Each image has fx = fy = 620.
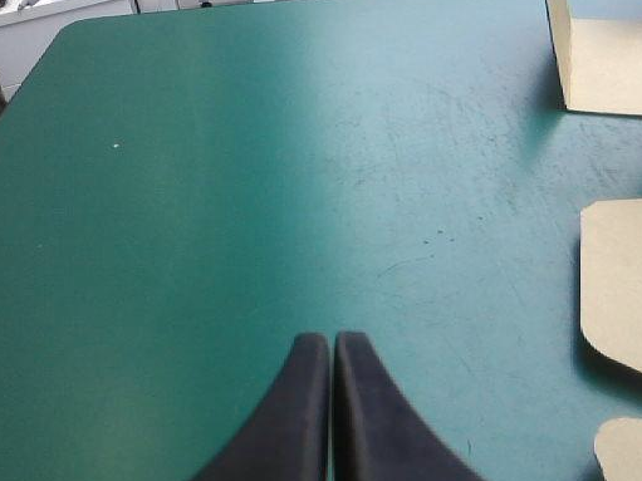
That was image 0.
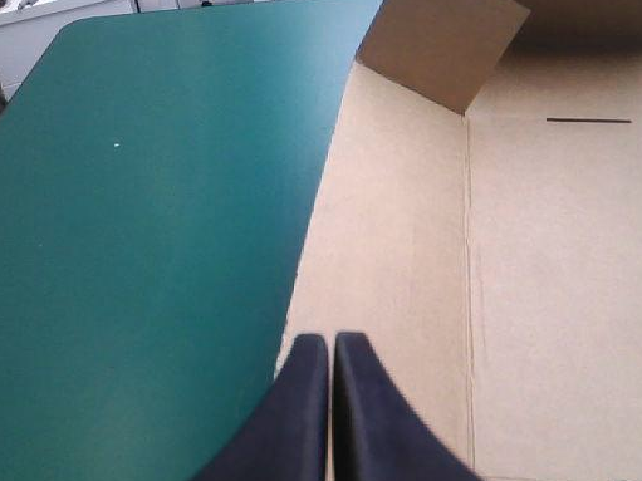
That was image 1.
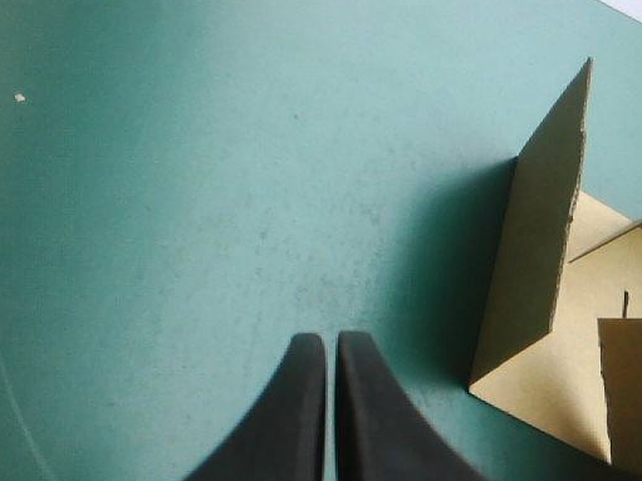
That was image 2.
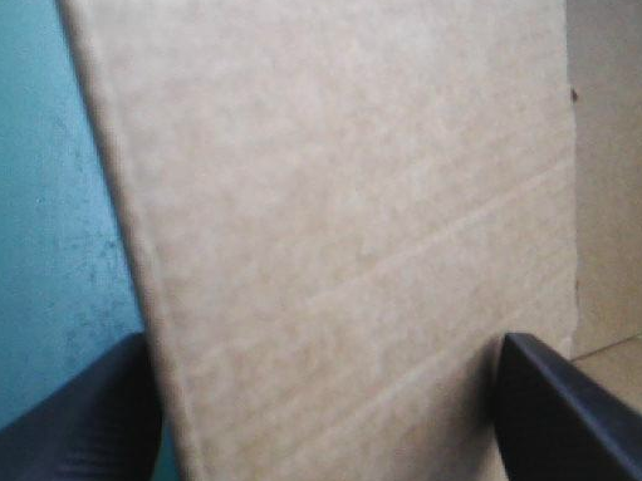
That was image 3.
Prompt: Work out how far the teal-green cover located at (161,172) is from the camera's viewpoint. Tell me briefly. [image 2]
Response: Somewhere near 35.0 cm.

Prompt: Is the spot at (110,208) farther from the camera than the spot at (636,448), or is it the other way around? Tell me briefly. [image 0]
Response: Probably the spot at (110,208).

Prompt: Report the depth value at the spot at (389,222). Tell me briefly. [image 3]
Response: 10.1 cm from the camera.

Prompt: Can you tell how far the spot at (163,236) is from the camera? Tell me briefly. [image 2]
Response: About 33.7 cm.

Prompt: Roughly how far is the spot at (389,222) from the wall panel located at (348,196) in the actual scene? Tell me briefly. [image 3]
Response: Straight line: 1.0 cm.

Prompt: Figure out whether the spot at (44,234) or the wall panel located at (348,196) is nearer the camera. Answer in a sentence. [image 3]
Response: The wall panel located at (348,196) is closest.

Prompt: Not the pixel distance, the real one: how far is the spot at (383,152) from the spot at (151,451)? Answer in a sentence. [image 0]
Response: My estimate is 27.4 cm.

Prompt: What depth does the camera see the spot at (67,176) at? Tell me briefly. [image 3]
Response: Maybe 36.5 cm.

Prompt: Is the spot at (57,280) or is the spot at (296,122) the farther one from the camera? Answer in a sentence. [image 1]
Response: My answer is the spot at (296,122).

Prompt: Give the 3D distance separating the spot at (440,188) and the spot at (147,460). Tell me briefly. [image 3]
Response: Approximately 7.0 cm.

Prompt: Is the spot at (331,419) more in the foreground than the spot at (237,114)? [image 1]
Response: yes

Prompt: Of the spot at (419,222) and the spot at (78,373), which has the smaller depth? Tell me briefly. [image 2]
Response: The spot at (78,373), by the look of it.

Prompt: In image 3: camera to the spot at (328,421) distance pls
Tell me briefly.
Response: 9.7 cm, roughly.

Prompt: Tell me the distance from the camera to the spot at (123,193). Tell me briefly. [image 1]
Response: Roughly 47.5 cm from the viewpoint.

